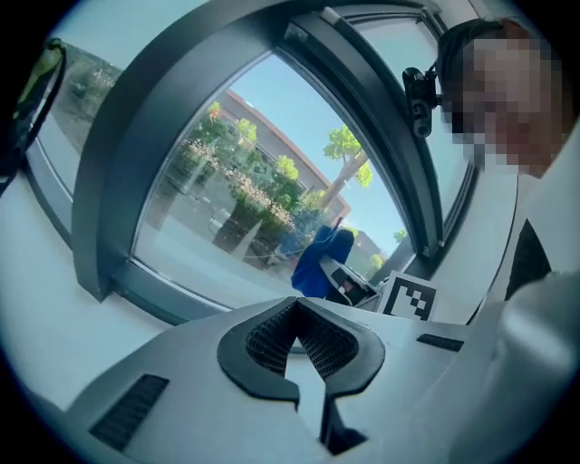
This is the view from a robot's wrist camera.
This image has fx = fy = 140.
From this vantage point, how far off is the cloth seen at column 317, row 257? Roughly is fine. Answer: ~0.23 metres
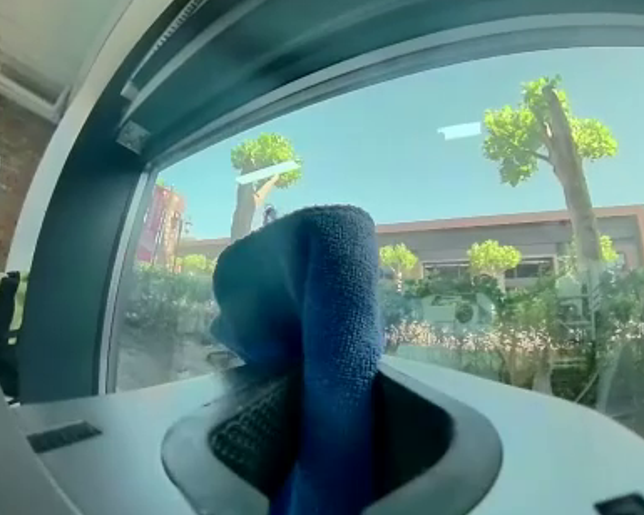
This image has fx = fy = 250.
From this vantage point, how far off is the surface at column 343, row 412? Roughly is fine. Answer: ~0.07 metres
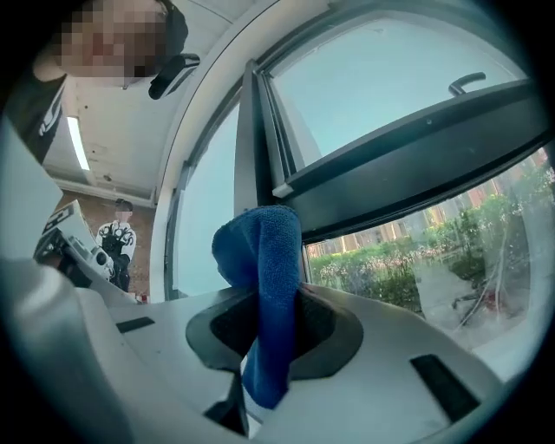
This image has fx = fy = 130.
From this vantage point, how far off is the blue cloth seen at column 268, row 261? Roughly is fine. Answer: ~0.07 metres
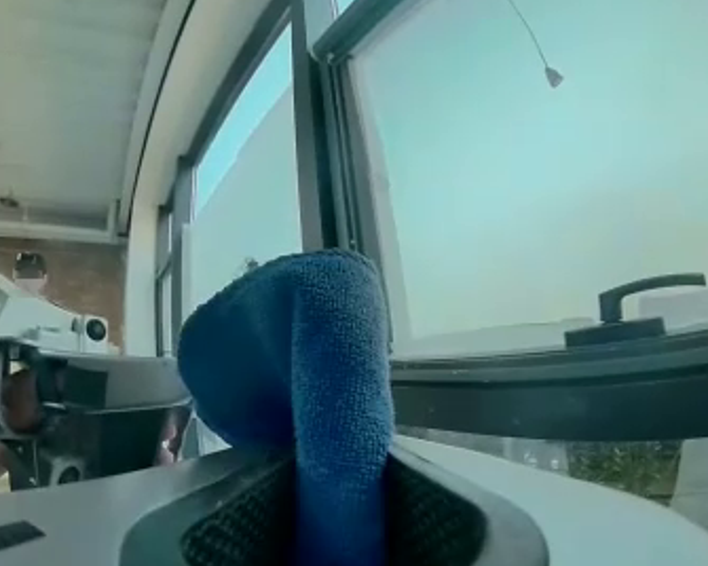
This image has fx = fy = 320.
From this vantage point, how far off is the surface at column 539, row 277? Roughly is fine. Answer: ~0.37 metres
